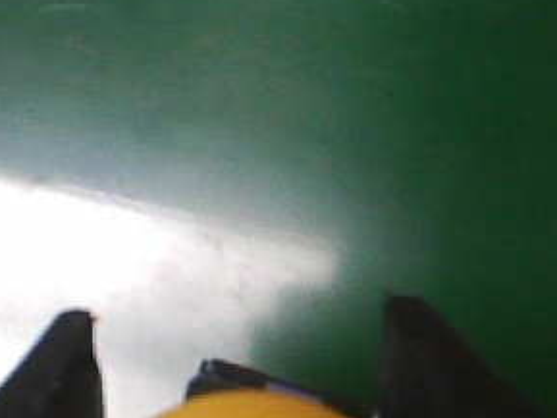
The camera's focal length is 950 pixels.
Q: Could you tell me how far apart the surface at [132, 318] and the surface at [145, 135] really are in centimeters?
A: 4.4 cm
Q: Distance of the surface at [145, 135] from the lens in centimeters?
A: 23.3 cm
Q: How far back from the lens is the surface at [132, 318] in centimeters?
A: 22.9 cm
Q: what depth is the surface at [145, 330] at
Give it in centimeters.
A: 22.9 cm
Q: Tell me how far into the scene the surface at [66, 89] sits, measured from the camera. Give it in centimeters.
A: 23.6 cm
